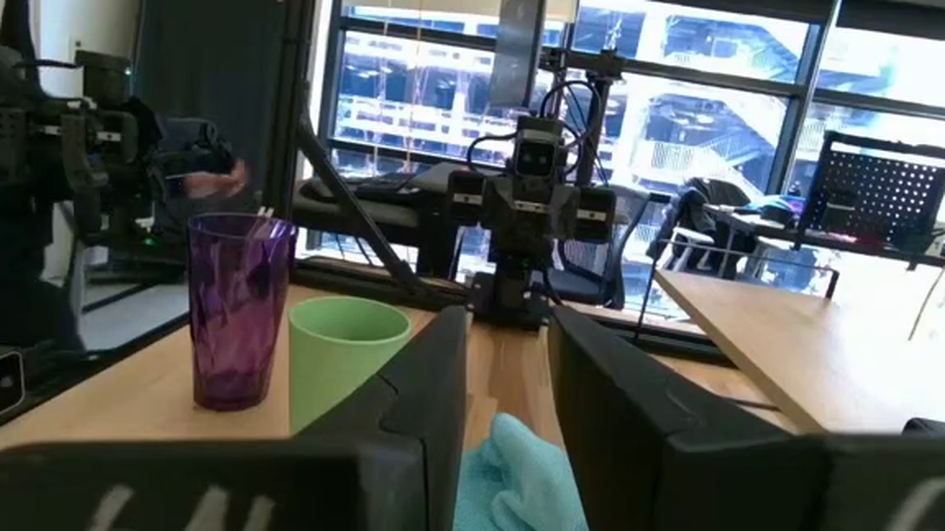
Q1. From where this photo was taken, how far away is the purple tumbler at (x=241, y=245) in inches?
A1. Looks like 16.5 in.

Q2. Forward distance along the tool axis, fingertips to the blue cloth at (x=517, y=492) in inches?
A2. 7.2 in forward.

Q3. How much up or down, in gripper terms, separates the jaws' aim from the blue cloth at (x=517, y=492) in inches?
A3. Should be 9.3 in down.

